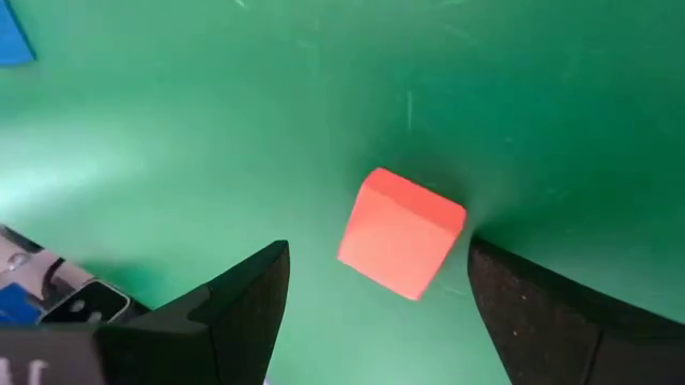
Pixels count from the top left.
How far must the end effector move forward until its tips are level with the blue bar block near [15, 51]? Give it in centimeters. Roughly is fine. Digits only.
7
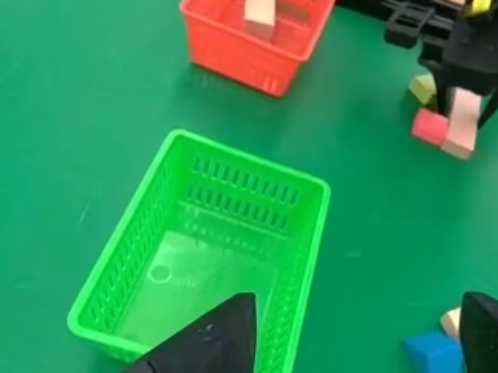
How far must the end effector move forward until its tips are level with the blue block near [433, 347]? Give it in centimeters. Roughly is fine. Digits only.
20
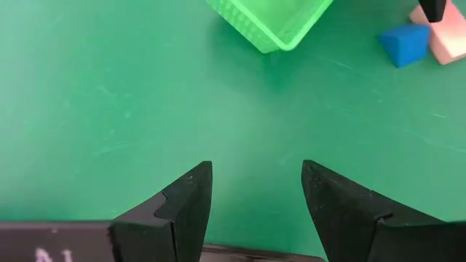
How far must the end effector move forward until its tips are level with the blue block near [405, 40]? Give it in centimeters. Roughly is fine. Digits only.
12
